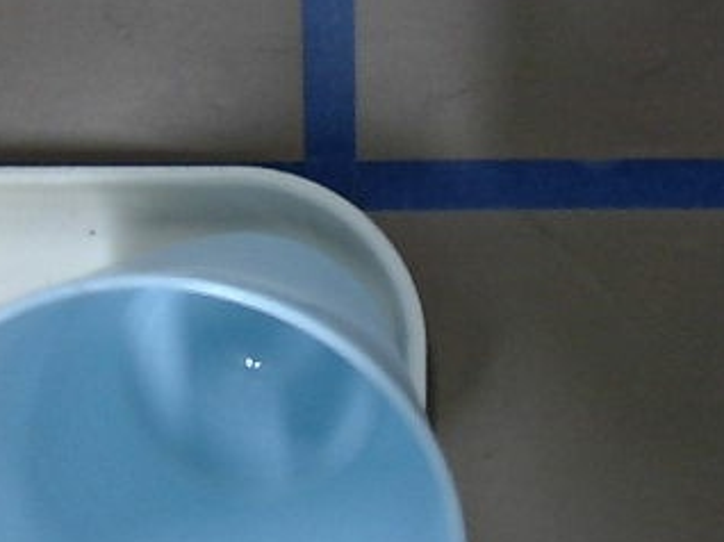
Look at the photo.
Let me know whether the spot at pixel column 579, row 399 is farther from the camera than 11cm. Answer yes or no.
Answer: yes
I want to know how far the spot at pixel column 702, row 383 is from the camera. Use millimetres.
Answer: Around 214mm.
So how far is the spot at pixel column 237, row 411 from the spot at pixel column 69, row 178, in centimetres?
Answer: That's roughly 5.7cm.
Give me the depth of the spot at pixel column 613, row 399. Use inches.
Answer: Close to 8.5in.
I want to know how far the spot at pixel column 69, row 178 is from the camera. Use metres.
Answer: Approximately 0.202m.
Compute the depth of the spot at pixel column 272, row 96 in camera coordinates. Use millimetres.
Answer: It's about 205mm away.
